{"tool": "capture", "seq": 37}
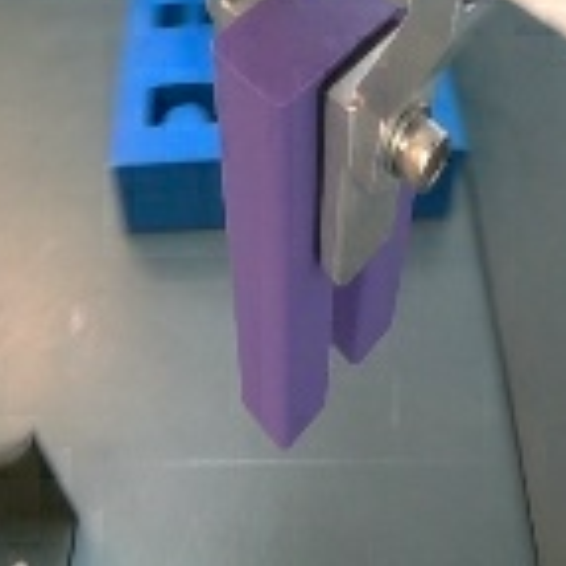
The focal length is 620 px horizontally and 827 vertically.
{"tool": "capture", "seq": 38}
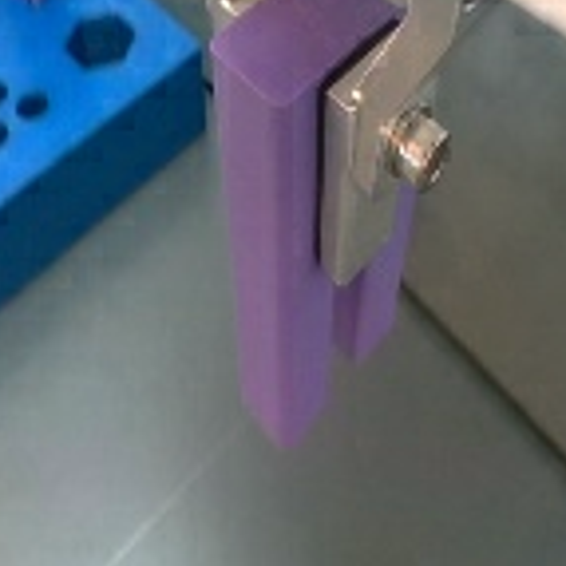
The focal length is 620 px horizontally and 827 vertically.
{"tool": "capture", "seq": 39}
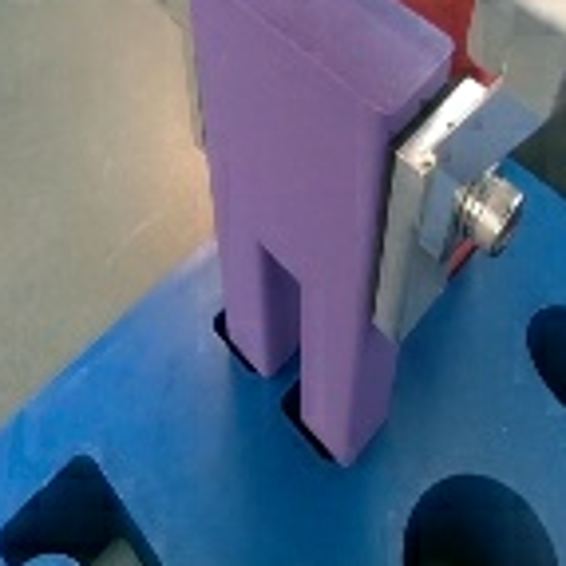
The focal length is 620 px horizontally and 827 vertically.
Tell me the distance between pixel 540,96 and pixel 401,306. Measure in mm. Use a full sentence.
A straight line from pixel 540,96 to pixel 401,306 would be 43 millimetres long.
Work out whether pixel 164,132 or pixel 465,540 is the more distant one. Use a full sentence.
Out of pixel 164,132 and pixel 465,540, the one further from the camera is pixel 164,132.
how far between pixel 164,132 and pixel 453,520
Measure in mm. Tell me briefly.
From pixel 164,132 to pixel 453,520 it is 211 millimetres.
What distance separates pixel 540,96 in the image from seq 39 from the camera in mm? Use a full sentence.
Pixel 540,96 in the image from seq 39 has a depth from the camera of 95 millimetres.
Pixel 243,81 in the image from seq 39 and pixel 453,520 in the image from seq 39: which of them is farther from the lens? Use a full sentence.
Checking pixel 243,81 in the image from seq 39 against pixel 453,520 in the image from seq 39, the farther from the camera turns out to be pixel 453,520 in the image from seq 39.
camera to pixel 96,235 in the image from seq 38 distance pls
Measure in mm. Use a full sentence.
The distance between the lens and pixel 96,235 in the image from seq 38 is 375 millimetres.
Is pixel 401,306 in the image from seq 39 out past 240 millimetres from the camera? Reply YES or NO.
NO
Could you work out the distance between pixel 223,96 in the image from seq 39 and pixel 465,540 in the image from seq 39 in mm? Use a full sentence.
The vector from pixel 223,96 in the image from seq 39 to pixel 465,540 in the image from seq 39 has a length of 138 millimetres.
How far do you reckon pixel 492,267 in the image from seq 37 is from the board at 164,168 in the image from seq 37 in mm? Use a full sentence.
As the crow flies, pixel 492,267 in the image from seq 37 to the board at 164,168 in the image from seq 37 is 220 millimetres.
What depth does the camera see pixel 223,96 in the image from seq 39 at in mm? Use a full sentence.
Pixel 223,96 in the image from seq 39 is at a depth of 134 millimetres.
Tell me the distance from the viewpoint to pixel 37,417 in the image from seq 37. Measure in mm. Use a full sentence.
The z-distance from the camera to pixel 37,417 in the image from seq 37 is 369 millimetres.
